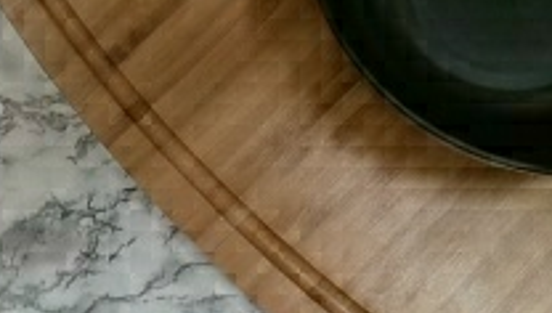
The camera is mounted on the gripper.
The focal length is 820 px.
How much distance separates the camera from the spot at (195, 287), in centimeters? About 33.5 centimeters.
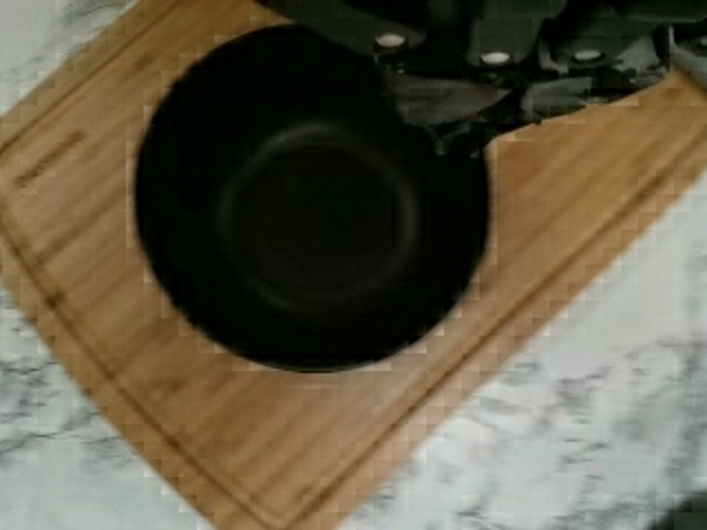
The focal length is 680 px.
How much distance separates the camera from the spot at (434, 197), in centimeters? About 36.8 centimeters.
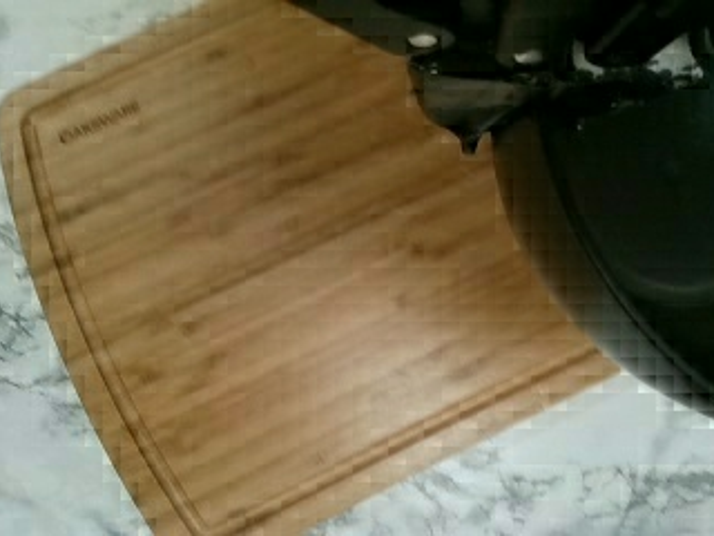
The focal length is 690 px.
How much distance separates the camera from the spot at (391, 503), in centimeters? About 39.3 centimeters.
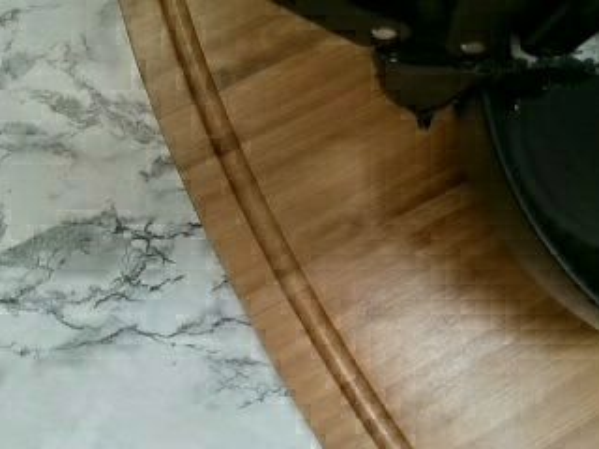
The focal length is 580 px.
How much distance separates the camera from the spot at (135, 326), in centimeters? About 22.8 centimeters.
